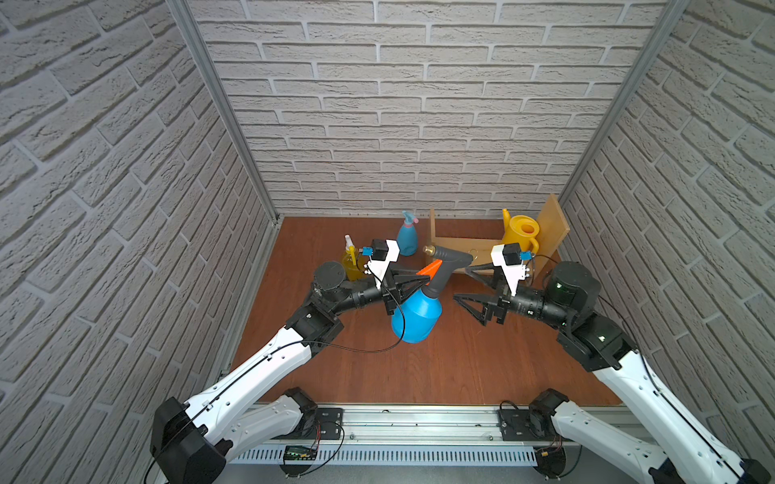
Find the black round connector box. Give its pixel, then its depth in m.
(550, 460), 0.711 m
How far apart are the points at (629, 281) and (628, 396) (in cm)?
53.4
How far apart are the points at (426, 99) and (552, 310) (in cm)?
70.4
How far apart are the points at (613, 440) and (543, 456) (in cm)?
25.3
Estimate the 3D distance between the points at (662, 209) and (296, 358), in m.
0.924
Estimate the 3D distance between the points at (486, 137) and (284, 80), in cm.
65.8
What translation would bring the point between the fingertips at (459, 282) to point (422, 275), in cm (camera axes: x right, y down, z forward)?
-7.8, -1.6, -1.5
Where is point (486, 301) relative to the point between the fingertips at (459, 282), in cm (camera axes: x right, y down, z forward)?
3.0, 2.3, -8.4
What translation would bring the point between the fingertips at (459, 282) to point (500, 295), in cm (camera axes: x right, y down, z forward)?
5.8, 1.4, -7.4
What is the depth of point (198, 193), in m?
0.797
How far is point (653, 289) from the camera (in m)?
0.769
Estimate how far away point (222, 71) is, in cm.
83.3
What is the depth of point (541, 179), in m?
1.123
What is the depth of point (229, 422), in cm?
42.4
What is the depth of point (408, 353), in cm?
87.4
